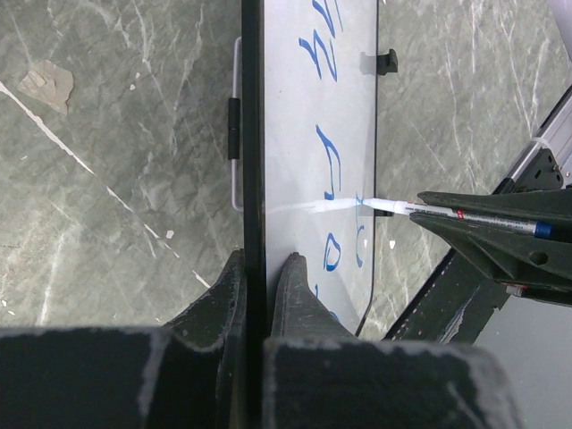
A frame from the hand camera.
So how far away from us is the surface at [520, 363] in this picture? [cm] 55.7
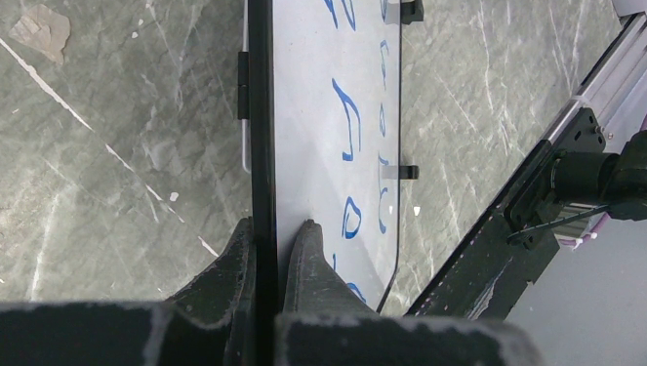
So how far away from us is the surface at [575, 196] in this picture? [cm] 50.8
